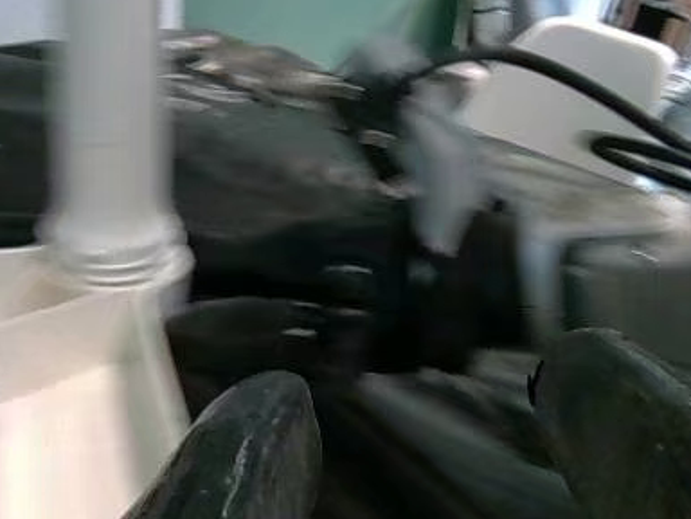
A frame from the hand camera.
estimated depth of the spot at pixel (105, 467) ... 22 cm
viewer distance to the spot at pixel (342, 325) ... 26 cm
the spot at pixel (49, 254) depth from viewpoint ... 25 cm
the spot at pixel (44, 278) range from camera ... 25 cm
